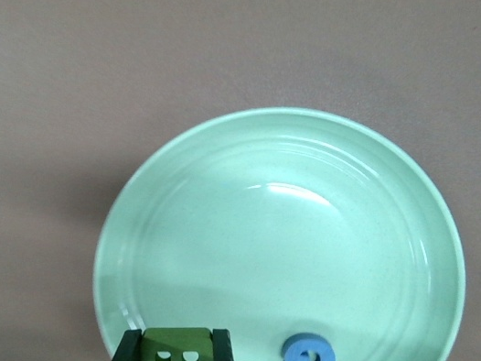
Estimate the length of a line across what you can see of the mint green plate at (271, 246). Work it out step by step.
True size ~ 19.4 cm
Opposite edges: (112, 206), (463, 298)
Apparent size = sqrt((463 - 112)**2 + (298 - 206)**2) = 363 px
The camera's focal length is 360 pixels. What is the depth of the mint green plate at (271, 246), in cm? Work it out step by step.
Depth = focal length * true size / apparent size = 360 * 19.4 / 363 = 19.2 cm
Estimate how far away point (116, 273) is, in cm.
21.0
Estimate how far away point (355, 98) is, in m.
0.198
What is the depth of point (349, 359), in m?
0.214
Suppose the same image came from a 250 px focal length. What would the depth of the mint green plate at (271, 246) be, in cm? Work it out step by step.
Depth = focal length * true size / apparent size = 250 * 19.4 / 363 = 13.4 cm
